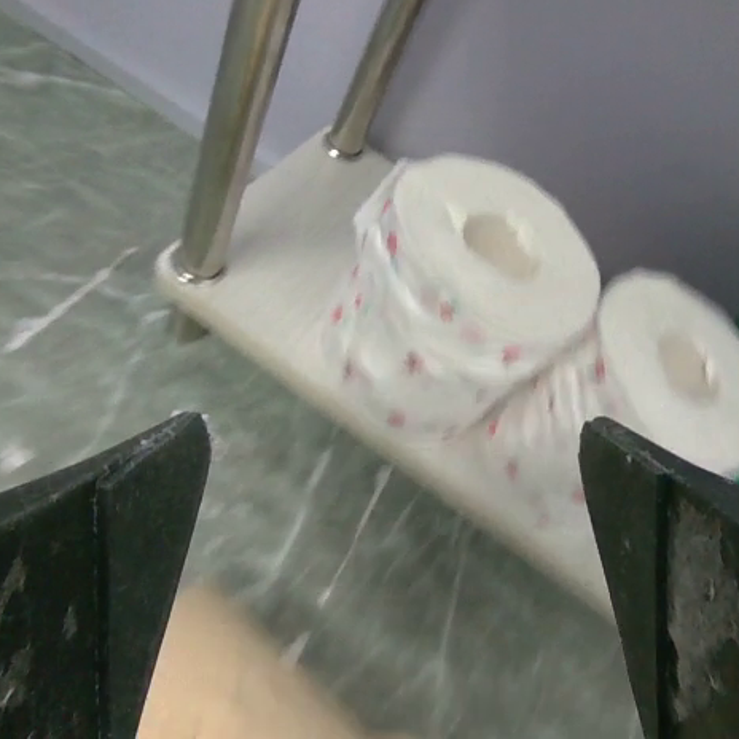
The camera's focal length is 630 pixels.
<question>Need the closer of the tan roll near column 223, row 684 and the white patterned paper towel roll near column 475, row 281 to the camera.</question>
<answer>the tan roll</answer>
<question>Determine the physical width of the white patterned paper towel roll near column 475, row 281. No need to be exact. Don't use digits.</question>
<answer>fourteen centimetres</answer>
